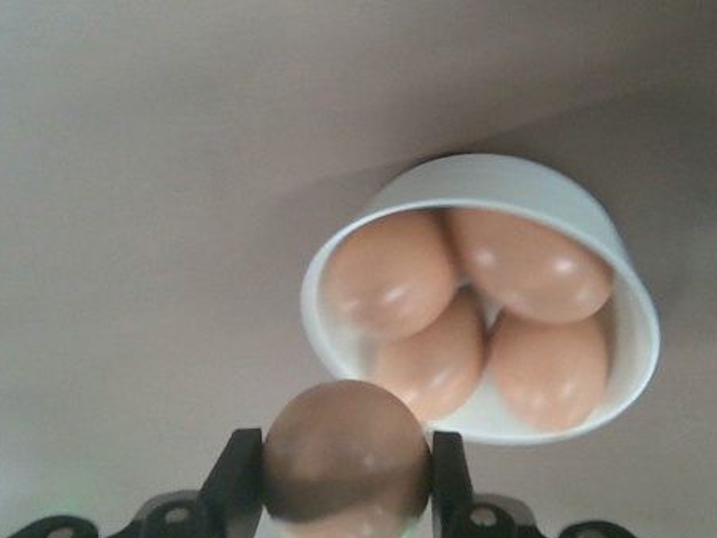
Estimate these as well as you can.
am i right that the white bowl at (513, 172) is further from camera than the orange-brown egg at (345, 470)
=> yes
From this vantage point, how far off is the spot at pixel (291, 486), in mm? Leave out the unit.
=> 143
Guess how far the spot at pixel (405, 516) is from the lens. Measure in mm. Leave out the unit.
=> 144
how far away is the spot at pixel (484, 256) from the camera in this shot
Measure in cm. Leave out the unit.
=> 18.4
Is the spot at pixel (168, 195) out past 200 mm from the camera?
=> yes
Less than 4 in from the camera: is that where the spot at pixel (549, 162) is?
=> no
